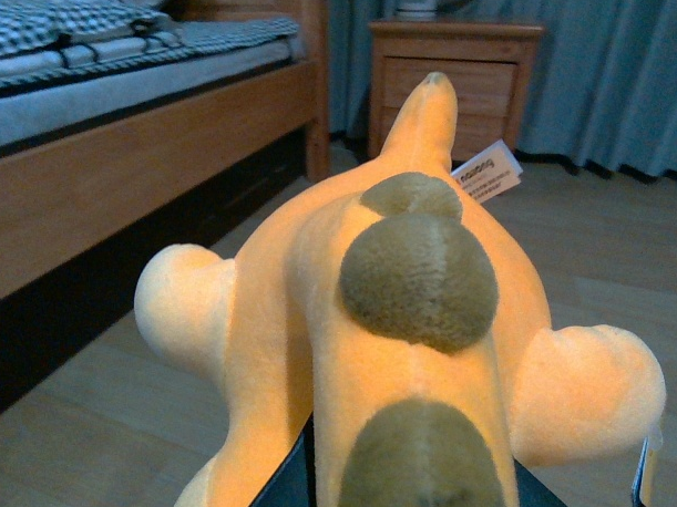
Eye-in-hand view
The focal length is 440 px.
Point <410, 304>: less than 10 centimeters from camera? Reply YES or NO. YES
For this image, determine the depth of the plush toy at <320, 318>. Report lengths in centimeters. 7.1 centimeters
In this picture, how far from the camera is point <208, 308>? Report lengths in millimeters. 142 millimeters
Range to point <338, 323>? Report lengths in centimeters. 6.7 centimeters
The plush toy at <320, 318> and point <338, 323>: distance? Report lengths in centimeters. 0.5 centimeters
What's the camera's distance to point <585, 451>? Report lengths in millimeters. 123 millimeters
